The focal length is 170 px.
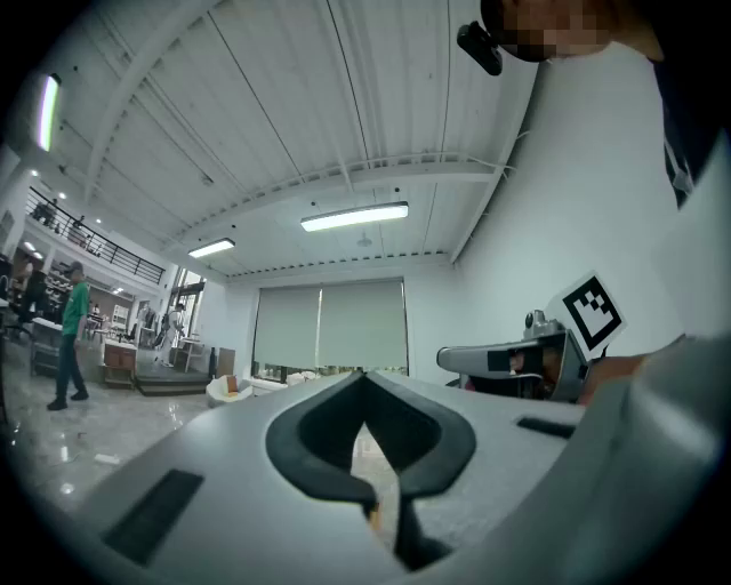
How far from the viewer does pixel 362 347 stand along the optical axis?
3218mm

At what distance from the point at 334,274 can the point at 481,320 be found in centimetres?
288.1

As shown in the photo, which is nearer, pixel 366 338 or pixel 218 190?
pixel 218 190

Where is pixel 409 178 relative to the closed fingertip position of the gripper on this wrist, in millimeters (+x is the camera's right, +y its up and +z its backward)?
(441, 1125, -1365)

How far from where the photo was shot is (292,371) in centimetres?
332.9

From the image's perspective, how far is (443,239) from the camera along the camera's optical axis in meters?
2.759

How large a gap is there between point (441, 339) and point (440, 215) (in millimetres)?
2101

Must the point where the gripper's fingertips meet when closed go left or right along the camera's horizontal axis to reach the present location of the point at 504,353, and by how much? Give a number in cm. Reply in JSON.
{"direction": "right", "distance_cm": 11.9}

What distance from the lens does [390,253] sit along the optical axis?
3.230 meters

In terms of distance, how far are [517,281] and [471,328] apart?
1448 mm

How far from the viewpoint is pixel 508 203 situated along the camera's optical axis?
4.634 ft

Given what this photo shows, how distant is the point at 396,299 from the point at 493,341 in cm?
187.6

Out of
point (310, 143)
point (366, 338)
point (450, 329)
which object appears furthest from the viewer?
point (366, 338)

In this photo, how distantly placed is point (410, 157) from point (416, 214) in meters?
0.872

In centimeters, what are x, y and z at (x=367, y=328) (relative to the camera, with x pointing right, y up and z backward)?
(7.8, -77.3, -331.7)

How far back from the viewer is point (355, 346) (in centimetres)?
324.7

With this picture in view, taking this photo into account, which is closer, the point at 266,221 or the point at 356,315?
the point at 266,221

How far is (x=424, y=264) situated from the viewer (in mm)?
3219

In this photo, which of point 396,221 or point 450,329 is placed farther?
point 450,329

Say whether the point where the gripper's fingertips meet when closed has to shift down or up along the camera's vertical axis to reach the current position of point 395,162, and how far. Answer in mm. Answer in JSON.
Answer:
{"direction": "up", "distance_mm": 1333}

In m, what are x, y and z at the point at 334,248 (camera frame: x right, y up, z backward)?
(-0.529, 0.741, -3.062)

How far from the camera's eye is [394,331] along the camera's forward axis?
3.198 m

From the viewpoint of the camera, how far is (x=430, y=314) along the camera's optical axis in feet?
10.062

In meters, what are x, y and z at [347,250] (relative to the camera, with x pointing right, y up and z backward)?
(-0.285, 0.712, -3.137)

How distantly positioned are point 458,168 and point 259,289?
4695 millimetres

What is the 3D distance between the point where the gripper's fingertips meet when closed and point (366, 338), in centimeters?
327.9

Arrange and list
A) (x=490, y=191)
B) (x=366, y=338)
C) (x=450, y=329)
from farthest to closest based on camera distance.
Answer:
(x=366, y=338)
(x=450, y=329)
(x=490, y=191)
